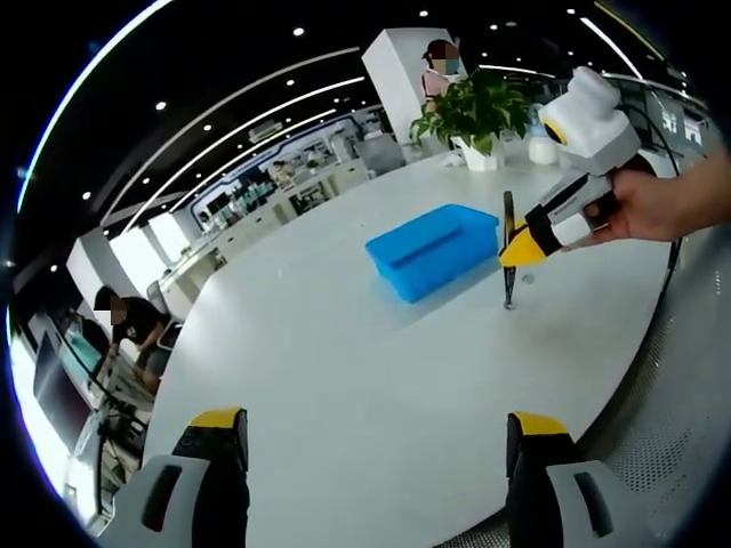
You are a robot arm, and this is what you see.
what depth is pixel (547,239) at Depth: 15.9 centimetres.
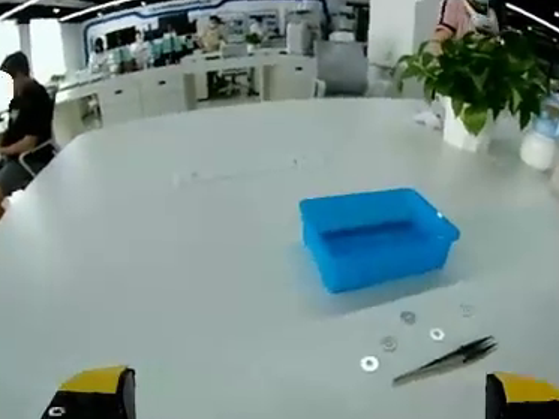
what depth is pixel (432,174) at Depth: 57.7 centimetres.
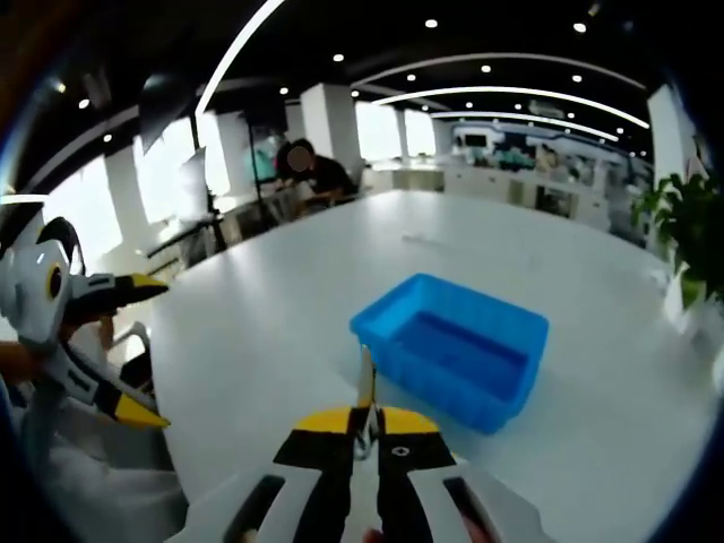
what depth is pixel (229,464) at Depth: 14.7 centimetres.
